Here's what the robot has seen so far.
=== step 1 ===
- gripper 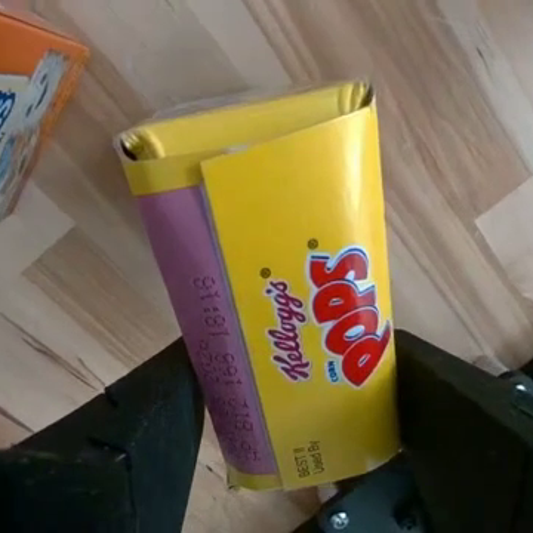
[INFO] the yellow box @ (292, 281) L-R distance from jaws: left by 0.5 cm
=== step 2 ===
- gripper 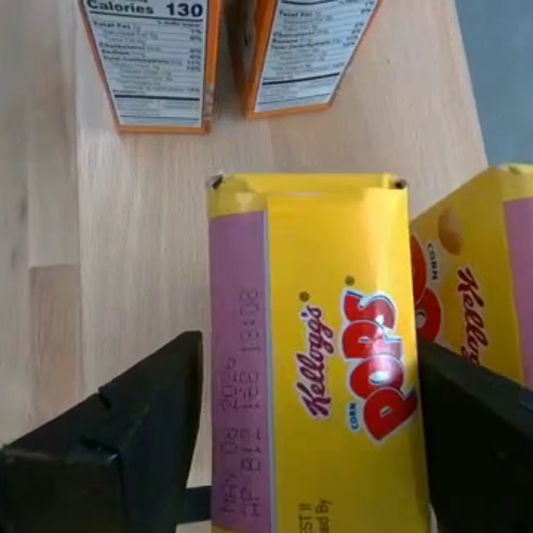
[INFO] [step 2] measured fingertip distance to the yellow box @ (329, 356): 2.5 cm
